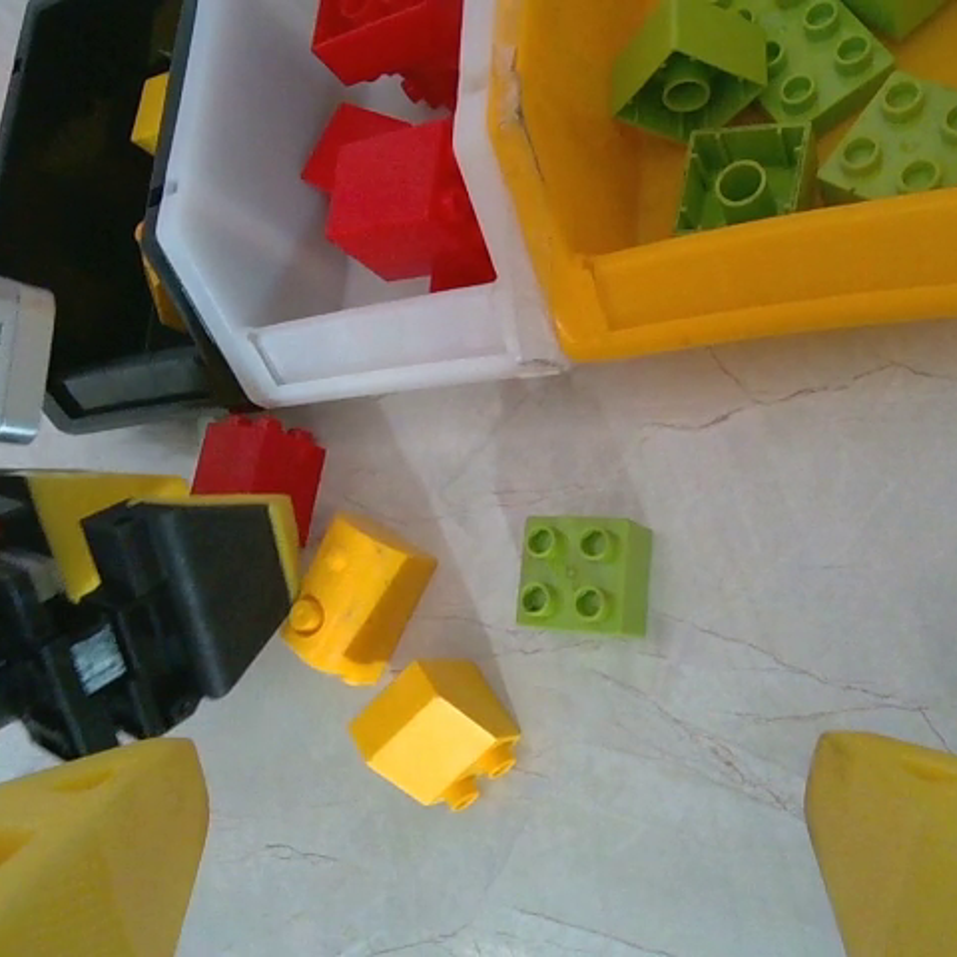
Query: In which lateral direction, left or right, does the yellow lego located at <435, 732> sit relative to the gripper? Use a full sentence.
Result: Horizontally, the yellow lego located at <435, 732> is offset from the gripper to the left.
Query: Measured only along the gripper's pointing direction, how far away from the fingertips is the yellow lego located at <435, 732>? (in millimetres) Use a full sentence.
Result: The fingertips would draw level with the yellow lego located at <435, 732> after a forward move of 97 millimetres.
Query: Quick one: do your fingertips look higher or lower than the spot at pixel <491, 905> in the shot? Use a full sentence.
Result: The fingertips are higher in the shot.
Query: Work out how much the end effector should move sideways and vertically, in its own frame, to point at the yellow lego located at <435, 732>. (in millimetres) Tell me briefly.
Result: Go 17 millimetres left and 87 millimetres down.
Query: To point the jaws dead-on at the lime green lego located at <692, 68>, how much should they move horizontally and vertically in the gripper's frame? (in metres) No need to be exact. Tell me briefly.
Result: Shift 0.05 metres right and 0.08 metres up.
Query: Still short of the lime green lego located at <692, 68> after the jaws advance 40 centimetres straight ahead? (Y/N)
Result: N
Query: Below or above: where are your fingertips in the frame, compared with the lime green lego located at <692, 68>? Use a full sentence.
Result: In the frame, the fingertips are below the lime green lego located at <692, 68>.
